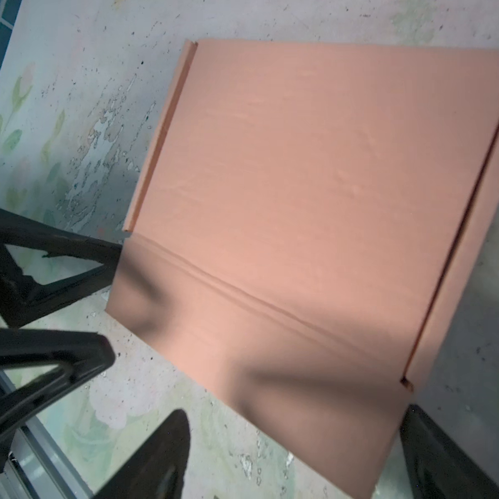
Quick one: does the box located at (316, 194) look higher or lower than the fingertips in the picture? higher
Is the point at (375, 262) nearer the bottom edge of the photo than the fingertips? no
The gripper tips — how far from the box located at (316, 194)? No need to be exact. 8cm
